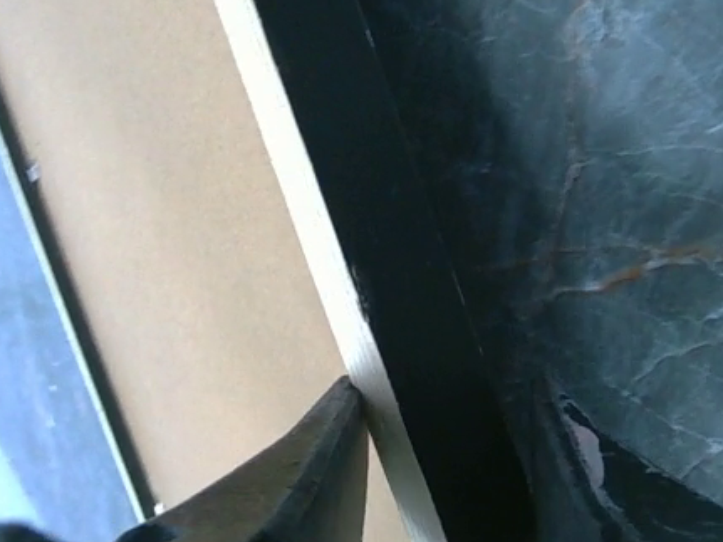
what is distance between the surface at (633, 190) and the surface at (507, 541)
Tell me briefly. Roughly 0.078 meters.
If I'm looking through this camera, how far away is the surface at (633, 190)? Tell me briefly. Looks like 0.152 meters.
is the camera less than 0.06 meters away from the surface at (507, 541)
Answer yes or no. No
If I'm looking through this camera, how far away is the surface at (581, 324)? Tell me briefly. Roughly 0.171 meters.
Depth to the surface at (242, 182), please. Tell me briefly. 0.244 meters, roughly.
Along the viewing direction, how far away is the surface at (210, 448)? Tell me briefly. About 0.341 meters.
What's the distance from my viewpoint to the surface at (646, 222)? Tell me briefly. Looks like 0.151 meters.
